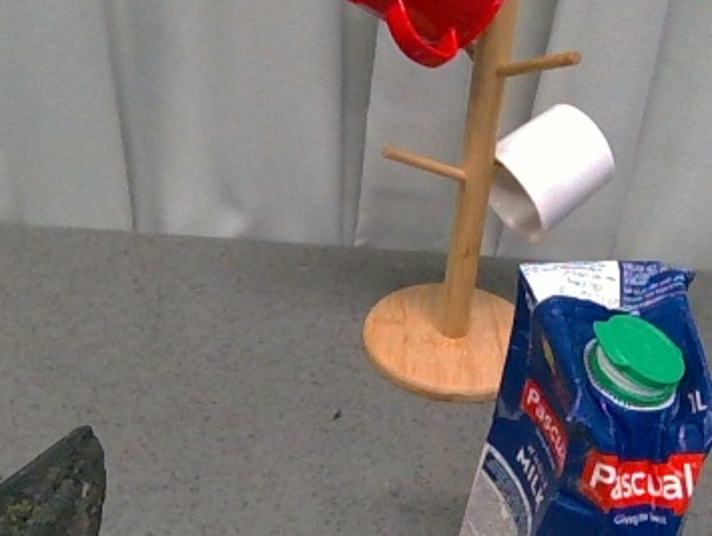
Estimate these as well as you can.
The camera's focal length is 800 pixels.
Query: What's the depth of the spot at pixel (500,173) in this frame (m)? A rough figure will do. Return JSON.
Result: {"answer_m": 0.56}
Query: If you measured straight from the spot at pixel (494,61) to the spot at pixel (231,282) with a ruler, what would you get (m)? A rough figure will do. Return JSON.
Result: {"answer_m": 0.29}
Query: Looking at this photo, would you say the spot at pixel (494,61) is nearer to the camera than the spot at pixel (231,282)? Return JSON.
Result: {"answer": true}
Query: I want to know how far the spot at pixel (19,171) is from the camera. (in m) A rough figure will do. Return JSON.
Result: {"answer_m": 0.69}
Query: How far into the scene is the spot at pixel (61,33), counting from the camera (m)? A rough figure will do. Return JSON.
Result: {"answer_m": 0.63}
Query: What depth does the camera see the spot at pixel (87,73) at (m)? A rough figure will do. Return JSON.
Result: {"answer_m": 0.65}
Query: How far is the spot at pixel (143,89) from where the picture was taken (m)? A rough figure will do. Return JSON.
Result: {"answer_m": 0.66}
